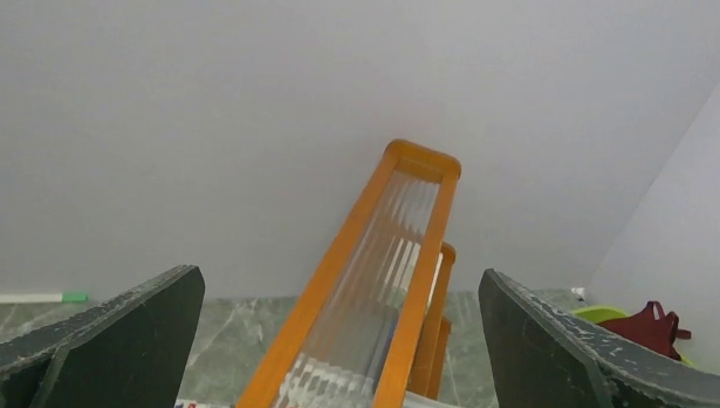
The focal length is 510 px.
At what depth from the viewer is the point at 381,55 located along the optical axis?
66.0cm

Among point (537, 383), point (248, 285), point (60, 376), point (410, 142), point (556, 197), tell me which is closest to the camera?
point (60, 376)

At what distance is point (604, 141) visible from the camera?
86.0 cm

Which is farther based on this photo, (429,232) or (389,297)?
(389,297)

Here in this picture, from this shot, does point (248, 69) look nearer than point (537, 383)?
No

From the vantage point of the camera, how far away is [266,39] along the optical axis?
0.608 metres

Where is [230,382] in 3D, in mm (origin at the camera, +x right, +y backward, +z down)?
(-174, -671, 240)

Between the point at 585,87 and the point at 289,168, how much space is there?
47.3cm

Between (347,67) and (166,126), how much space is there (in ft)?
0.783

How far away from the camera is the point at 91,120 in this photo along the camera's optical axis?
60.1 cm

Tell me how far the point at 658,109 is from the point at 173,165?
2.565ft

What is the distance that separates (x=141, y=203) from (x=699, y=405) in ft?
2.321

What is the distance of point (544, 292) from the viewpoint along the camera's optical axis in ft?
3.390

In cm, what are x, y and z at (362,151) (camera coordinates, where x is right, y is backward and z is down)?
(0.4, -73.4, -7.5)

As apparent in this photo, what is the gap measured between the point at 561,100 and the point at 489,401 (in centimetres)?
47.4

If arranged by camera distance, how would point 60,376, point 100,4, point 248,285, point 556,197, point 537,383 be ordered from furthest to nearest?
point 556,197 → point 248,285 → point 100,4 → point 537,383 → point 60,376

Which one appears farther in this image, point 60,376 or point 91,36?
point 91,36

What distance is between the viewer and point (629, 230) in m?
0.995

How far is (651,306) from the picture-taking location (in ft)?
2.841

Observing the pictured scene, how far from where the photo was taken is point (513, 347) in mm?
115

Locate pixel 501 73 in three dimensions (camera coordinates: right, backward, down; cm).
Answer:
(20.3, -72.7, -18.6)

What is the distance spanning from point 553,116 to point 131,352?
0.796m

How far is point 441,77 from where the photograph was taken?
0.704m
